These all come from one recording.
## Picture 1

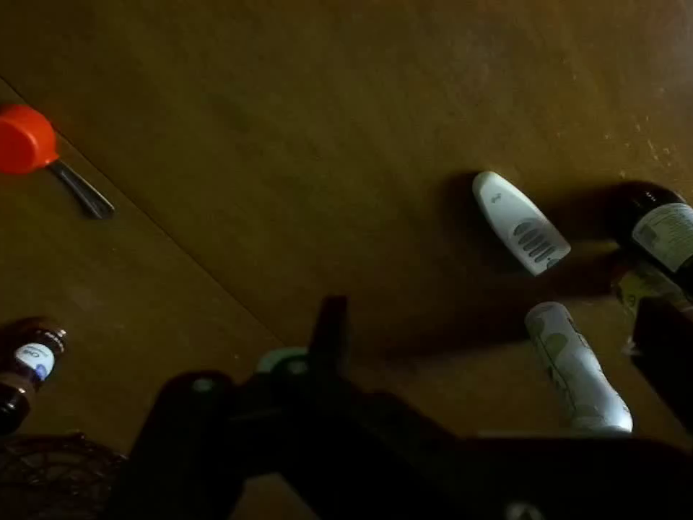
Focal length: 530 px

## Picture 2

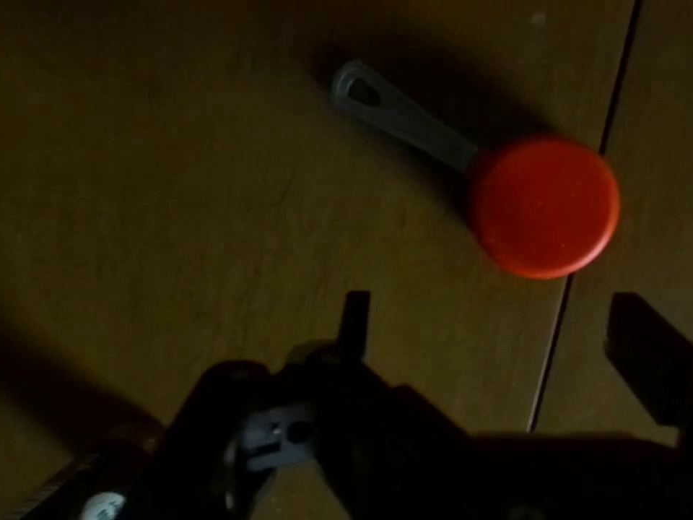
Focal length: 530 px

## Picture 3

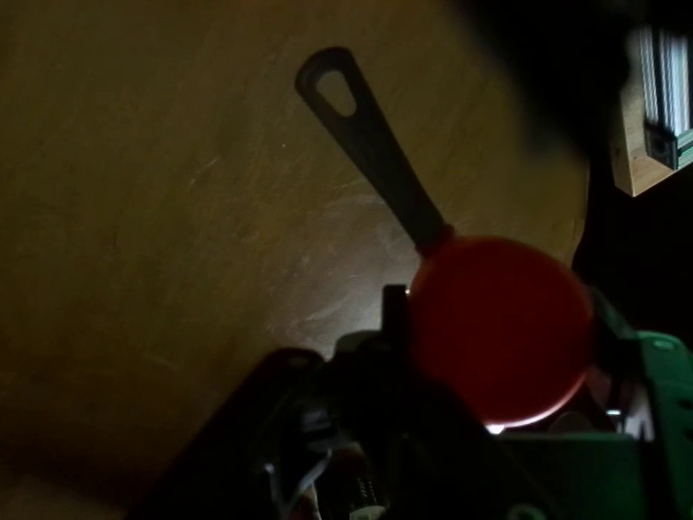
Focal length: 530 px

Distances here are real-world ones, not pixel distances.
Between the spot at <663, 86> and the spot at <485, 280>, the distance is 40.0 cm.
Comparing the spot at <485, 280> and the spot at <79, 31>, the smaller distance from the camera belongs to the spot at <485, 280>.
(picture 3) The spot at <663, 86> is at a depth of 42.9 cm.
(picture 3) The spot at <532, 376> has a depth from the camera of 13.6 cm.
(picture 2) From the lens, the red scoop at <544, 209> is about 17.8 cm away.
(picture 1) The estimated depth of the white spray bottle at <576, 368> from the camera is 50.7 cm.
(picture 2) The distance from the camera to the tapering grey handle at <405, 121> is 22.0 cm.
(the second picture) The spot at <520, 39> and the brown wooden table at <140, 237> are 19.0 cm apart.
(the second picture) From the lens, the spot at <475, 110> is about 21.6 cm away.
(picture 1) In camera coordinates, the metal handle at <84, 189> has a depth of 51.6 cm.
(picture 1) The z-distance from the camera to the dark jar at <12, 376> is 50.8 cm.
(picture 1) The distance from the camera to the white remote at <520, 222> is 52.3 cm.
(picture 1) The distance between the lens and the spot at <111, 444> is 67.3 cm.
